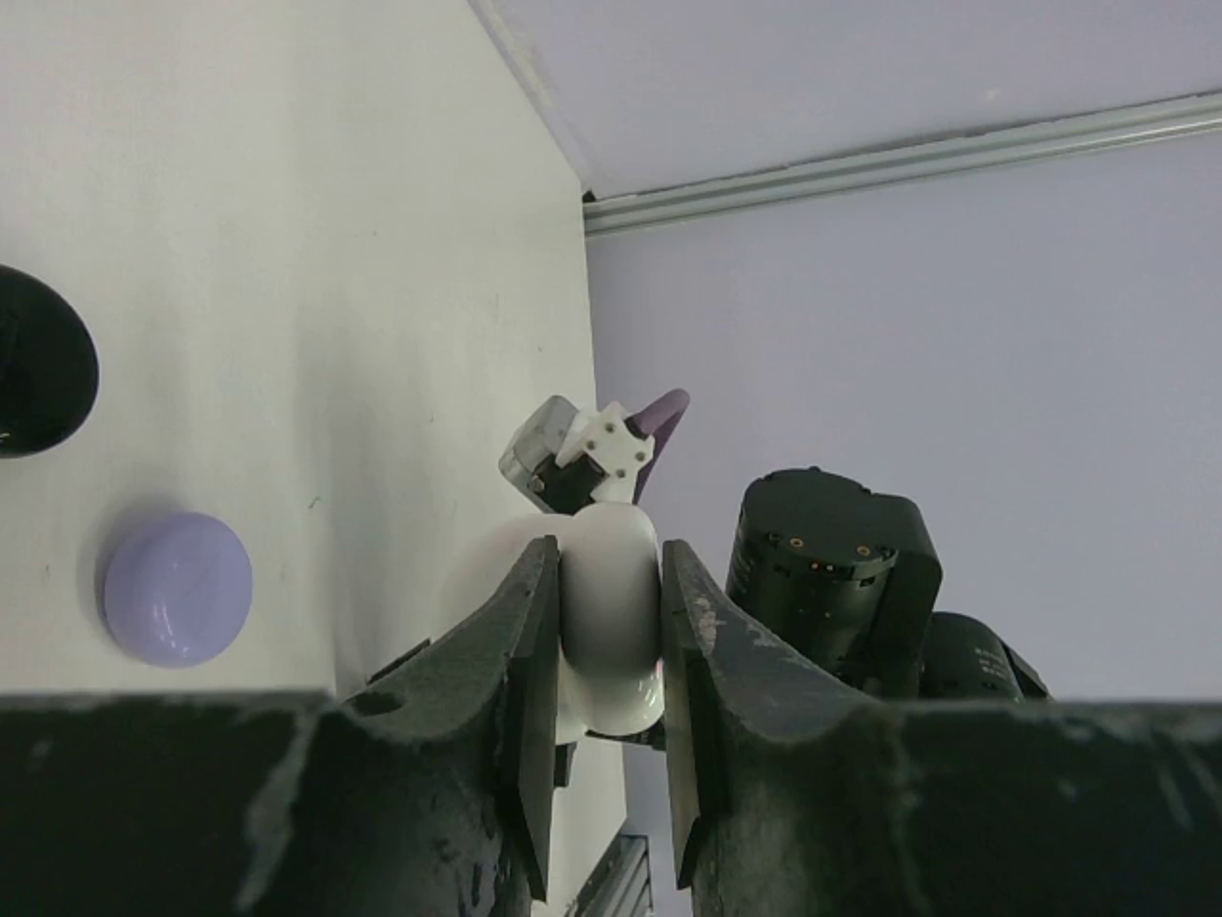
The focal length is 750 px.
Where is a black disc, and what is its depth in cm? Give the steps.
Pixel: (29, 383)
Endpoints: (49, 289), (49, 447)
Size in the image = 447 - 289 = 158 px
True size: about 4.2 cm
Distance from the camera = focal length * true size / size in the image = 750 * 4.2 / 158 = 19.9 cm
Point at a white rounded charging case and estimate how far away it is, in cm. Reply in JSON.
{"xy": [611, 610], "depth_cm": 13.8}
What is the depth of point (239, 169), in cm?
29.7
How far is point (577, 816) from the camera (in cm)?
62.2
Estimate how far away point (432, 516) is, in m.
0.429
